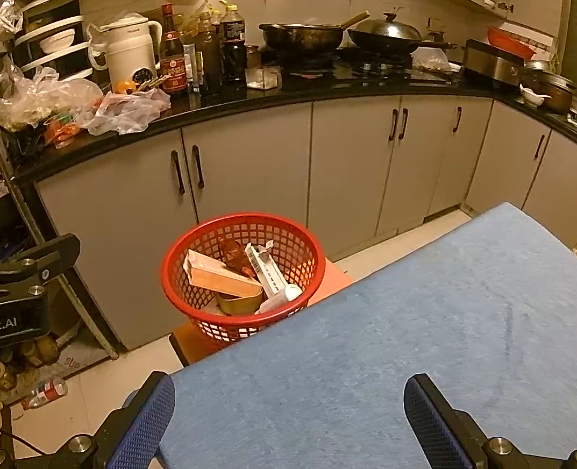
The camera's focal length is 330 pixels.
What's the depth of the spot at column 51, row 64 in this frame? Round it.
0.7m

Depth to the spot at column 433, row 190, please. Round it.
1.6m

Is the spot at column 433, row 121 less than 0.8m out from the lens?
nope

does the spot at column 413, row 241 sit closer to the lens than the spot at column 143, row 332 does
nope

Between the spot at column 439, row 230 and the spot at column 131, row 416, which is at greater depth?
the spot at column 439, row 230

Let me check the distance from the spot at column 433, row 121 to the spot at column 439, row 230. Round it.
0.6m

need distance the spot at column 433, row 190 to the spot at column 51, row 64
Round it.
1.7m

